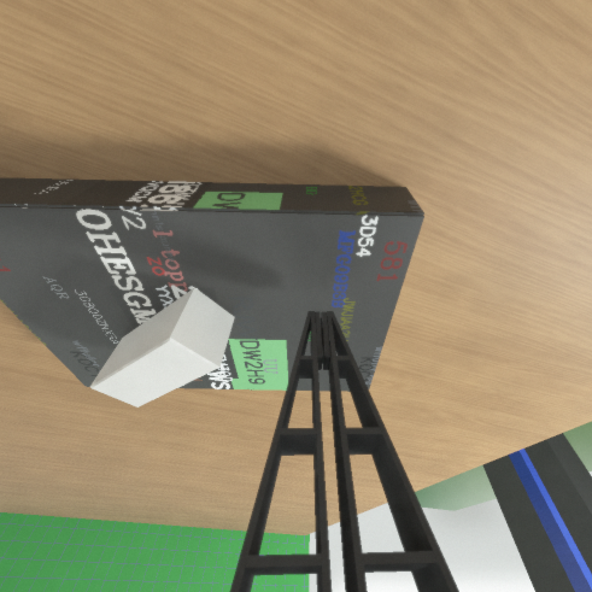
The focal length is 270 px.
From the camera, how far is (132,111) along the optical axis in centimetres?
10.7

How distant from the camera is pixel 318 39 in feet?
0.29

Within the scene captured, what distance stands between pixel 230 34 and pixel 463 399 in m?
0.31

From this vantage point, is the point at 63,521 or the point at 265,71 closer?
the point at 265,71

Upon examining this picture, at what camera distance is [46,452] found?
390mm

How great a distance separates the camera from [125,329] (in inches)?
6.20

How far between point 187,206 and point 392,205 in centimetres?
8.1

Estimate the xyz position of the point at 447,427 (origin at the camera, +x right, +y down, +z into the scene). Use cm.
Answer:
(16.7, 14.2, 29.9)

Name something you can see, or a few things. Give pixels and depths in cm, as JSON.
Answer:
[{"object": "box", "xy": [166, 351], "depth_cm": 11.6}, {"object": "book", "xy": [207, 242], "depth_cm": 11.5}]

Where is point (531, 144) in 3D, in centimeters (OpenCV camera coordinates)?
(9.9, -6.4, 10.5)

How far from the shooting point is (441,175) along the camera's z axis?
0.12 meters

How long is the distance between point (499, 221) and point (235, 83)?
0.14 meters

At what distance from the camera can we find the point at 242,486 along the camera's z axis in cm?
48.1

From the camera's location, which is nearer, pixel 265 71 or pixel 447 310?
pixel 265 71

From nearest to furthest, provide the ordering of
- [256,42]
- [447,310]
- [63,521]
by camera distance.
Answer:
1. [256,42]
2. [447,310]
3. [63,521]

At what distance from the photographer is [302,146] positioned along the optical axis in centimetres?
11.2

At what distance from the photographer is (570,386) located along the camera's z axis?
23.3 centimetres

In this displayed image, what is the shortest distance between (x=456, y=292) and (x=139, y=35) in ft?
0.63
